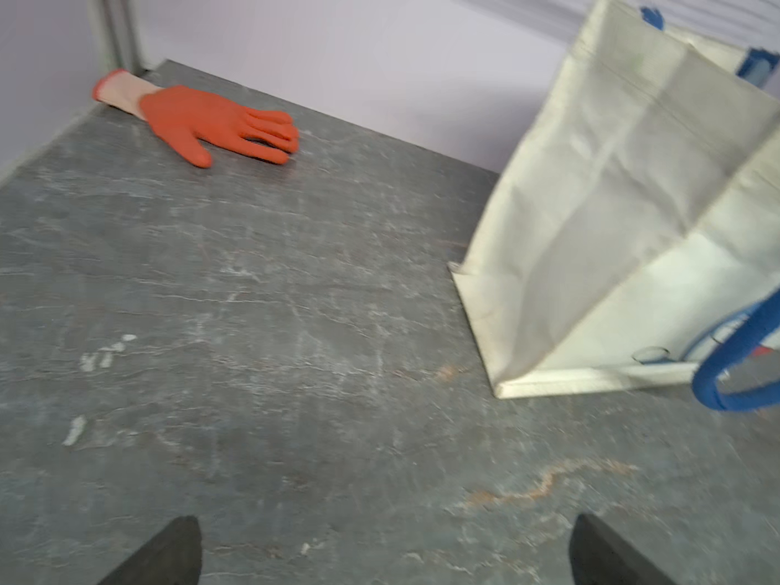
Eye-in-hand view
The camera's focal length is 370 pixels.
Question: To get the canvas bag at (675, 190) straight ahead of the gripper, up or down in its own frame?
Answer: up

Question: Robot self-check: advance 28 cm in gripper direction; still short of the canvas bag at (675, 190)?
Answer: no

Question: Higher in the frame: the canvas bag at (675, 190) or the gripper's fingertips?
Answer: the canvas bag at (675, 190)

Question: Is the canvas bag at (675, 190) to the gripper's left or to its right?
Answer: right

